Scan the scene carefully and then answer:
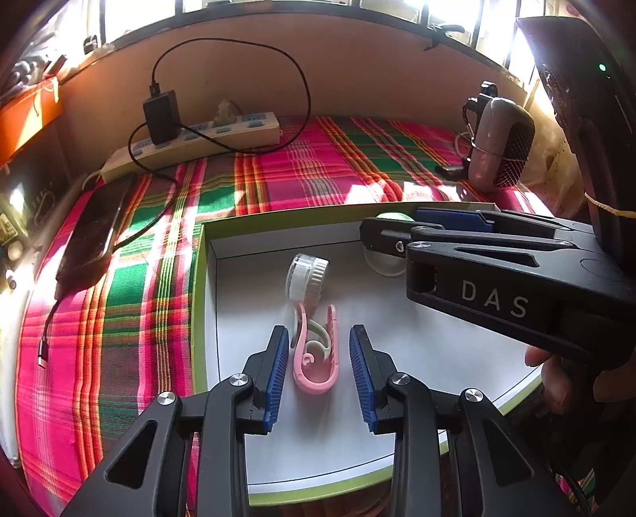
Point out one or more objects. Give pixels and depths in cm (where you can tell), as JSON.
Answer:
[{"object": "dark phone", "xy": [93, 235]}, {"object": "pink clip", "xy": [315, 350], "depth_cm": 11.4}, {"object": "small white-capped bottle", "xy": [307, 274], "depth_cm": 12.7}]

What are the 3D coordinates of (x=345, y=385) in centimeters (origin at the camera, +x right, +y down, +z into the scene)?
(1.4, 6.0, 11.8)

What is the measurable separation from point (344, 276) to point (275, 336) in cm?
6.9

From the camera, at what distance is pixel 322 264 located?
0.13 m

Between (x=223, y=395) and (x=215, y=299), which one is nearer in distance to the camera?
(x=223, y=395)

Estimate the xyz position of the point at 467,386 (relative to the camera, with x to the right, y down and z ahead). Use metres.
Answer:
(0.091, 0.071, 0.117)

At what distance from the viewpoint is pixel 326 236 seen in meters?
0.17

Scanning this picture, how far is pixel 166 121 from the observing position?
222 mm

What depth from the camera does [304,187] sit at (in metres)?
0.21

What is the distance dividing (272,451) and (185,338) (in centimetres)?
8.1

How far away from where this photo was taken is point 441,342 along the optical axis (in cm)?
13.6

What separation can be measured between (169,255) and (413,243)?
0.553 ft

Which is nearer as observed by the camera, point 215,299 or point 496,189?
point 215,299

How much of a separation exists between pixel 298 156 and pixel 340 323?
0.20 metres

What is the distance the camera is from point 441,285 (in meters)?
0.06

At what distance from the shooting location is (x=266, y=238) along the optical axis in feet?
0.51

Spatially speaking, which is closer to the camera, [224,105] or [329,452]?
[329,452]

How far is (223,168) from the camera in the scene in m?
0.24
